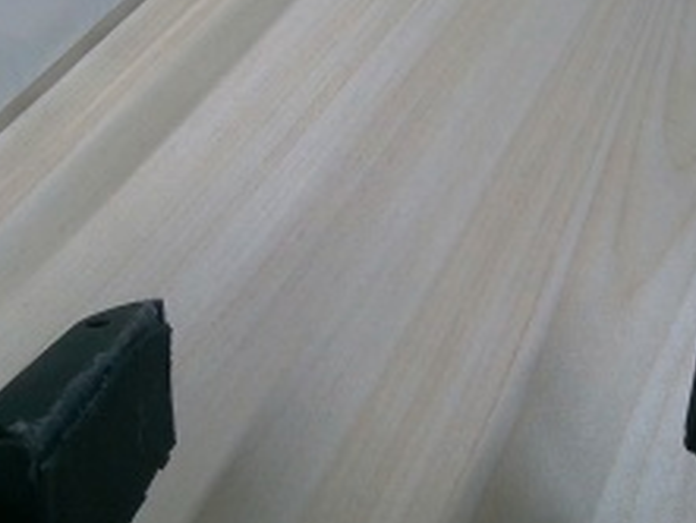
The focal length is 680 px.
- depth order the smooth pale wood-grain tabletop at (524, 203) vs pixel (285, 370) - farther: the smooth pale wood-grain tabletop at (524, 203)
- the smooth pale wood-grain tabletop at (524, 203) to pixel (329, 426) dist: 7 centimetres
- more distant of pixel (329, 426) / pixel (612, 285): pixel (612, 285)
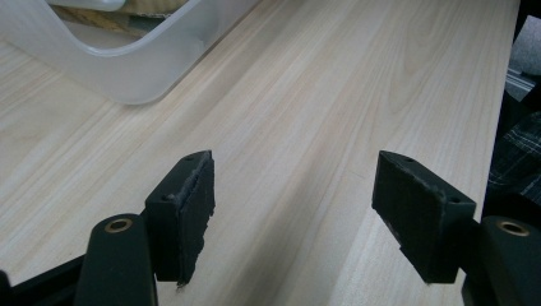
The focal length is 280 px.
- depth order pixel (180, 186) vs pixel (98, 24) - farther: pixel (98, 24)
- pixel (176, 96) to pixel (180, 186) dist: 12 centimetres
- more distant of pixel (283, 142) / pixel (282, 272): pixel (283, 142)
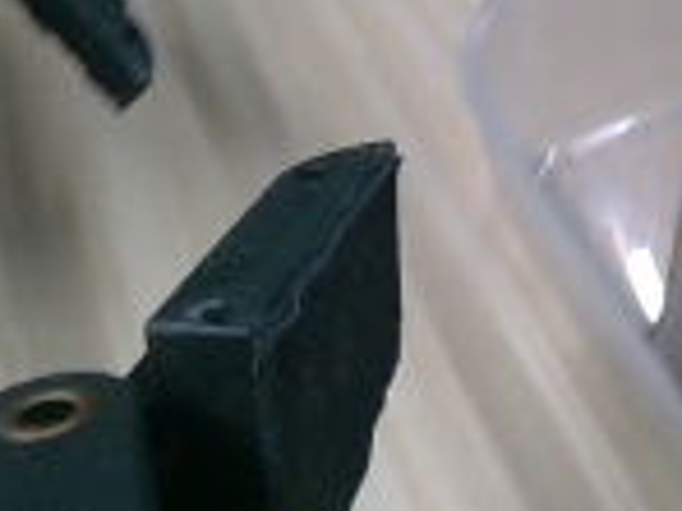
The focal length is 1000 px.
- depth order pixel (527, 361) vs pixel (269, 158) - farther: pixel (269, 158)
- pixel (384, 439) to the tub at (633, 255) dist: 7 centimetres
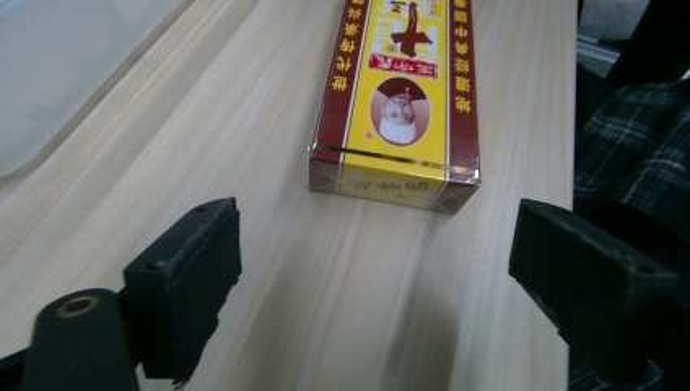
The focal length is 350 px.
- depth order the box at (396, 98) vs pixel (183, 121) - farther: pixel (183, 121)
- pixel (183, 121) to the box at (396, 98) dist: 9 centimetres
